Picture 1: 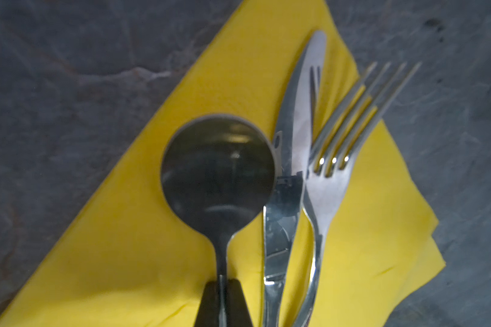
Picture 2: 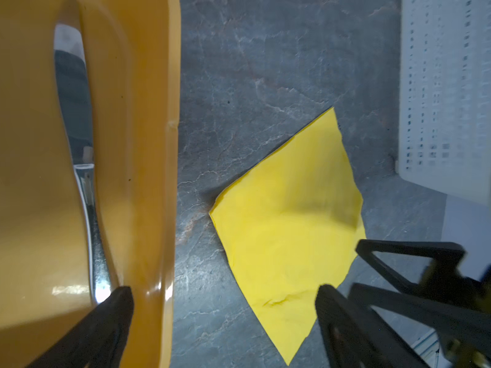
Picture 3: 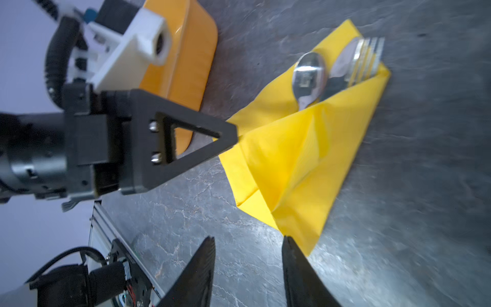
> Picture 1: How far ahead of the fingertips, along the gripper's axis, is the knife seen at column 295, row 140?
0.008m
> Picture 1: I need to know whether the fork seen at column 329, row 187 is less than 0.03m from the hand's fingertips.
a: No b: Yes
a
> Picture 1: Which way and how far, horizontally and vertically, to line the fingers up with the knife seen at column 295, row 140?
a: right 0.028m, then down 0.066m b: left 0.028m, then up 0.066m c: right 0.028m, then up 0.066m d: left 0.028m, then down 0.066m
c
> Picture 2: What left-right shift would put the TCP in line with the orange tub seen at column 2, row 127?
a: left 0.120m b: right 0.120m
a
